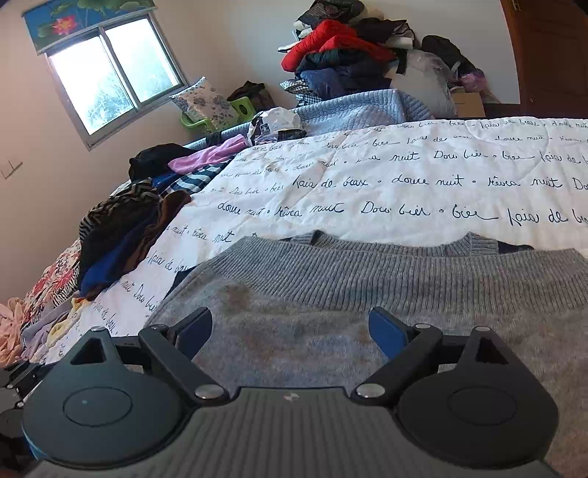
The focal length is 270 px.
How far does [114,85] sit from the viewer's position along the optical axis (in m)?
1.598

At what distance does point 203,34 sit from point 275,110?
228.6 centimetres

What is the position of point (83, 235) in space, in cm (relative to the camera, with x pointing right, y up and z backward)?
(-46.7, 2.2, -48.8)

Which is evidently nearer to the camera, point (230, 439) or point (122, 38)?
point (230, 439)

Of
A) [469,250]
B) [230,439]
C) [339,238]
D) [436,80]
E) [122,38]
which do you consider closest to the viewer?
[230,439]

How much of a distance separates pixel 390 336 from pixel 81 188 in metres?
2.138

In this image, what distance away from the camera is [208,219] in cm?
44.7

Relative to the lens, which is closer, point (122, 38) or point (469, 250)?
point (469, 250)

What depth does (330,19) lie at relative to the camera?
121.2 cm

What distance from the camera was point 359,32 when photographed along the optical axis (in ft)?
4.200

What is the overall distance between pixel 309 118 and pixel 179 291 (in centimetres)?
78.0

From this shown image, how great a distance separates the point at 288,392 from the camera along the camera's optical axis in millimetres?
55

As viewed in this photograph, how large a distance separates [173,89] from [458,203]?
255.0 cm

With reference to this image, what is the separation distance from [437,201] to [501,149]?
0.164 metres

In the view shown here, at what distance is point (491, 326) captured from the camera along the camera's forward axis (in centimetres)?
14.4

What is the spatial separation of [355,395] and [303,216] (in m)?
0.302

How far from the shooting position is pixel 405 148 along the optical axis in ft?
1.252

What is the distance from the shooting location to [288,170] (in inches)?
19.41

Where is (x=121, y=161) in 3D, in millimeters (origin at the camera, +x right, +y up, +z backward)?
(-1300, 641, -1745)

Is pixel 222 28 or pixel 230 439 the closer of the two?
pixel 230 439

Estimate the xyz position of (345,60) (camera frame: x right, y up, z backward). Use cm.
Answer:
(30.6, 104.4, -127.6)

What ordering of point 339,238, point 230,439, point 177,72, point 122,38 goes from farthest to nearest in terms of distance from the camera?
point 177,72
point 122,38
point 339,238
point 230,439

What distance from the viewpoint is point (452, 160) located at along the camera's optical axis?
316mm
